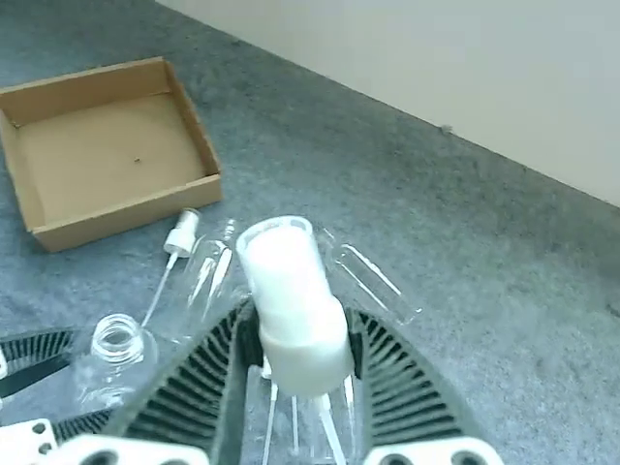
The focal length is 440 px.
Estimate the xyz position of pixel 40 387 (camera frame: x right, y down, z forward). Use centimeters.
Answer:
(-20.7, 11.4, 32.3)

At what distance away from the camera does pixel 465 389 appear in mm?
375

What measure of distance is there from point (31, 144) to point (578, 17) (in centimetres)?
49.1

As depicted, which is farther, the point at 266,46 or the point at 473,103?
the point at 266,46

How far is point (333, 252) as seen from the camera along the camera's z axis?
41.2 cm

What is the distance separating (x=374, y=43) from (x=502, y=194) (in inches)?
8.29

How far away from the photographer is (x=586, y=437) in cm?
37.4

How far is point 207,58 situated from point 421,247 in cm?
31.8

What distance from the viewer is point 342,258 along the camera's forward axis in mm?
411

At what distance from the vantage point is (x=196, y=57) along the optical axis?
19.48 inches

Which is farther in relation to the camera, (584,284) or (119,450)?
(584,284)

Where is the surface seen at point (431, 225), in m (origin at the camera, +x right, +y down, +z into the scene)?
(0.113, -0.008, 0.445)

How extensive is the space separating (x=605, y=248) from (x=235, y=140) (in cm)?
40.7

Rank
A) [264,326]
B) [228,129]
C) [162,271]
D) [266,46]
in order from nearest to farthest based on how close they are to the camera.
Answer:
[264,326] < [162,271] < [228,129] < [266,46]

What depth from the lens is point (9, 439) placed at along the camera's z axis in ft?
0.611

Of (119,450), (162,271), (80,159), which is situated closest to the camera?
(119,450)

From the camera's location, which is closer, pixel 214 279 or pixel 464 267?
pixel 214 279

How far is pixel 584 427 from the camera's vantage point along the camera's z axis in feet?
1.238

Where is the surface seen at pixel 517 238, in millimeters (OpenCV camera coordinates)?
(204, 6, 454)

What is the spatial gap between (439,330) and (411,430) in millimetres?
330

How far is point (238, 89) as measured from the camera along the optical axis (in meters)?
0.483

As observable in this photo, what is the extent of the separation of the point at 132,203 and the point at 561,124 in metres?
0.414

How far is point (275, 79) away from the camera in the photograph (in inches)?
19.63
